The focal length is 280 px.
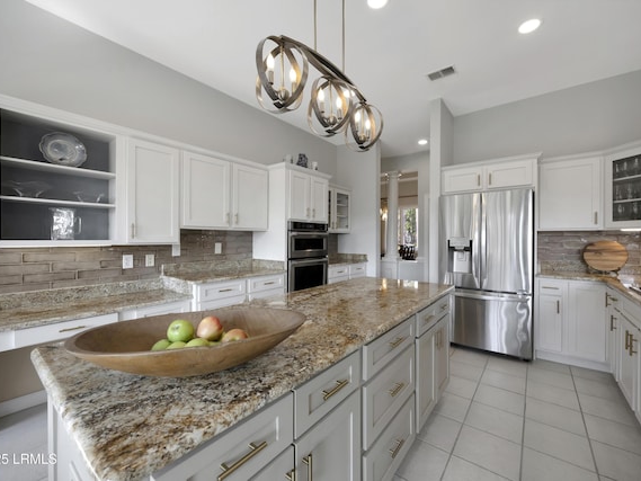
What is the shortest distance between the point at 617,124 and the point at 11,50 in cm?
554

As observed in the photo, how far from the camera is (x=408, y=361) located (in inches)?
61.8

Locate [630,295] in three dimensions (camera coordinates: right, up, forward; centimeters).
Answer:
(223, -40, 196)

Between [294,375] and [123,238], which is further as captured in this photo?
[123,238]

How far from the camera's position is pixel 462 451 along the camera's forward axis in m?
1.75

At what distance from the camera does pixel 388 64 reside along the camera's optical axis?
281cm

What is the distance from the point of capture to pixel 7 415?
2.11m

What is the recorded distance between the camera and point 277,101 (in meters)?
1.46

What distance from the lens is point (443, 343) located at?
2.09m

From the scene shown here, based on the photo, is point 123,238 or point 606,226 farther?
point 606,226

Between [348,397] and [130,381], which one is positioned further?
[348,397]

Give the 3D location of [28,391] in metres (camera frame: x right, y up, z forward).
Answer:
(-2.22, -1.15, 2.20)

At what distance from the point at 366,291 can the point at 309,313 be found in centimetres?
72

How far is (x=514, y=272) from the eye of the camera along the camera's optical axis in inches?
117

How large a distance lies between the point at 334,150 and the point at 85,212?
12.6 ft

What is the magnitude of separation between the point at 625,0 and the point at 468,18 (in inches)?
44.1

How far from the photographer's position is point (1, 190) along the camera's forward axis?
201 cm

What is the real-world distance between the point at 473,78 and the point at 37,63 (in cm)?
393

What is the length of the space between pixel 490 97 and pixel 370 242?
257cm

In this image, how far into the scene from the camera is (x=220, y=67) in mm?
2899

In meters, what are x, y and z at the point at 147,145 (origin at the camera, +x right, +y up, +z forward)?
(-1.50, 0.82, 2.48)

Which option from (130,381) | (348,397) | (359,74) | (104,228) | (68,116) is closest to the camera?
(130,381)

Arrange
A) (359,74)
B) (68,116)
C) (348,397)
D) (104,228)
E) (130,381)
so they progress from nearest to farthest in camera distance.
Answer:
(130,381) → (348,397) → (68,116) → (104,228) → (359,74)
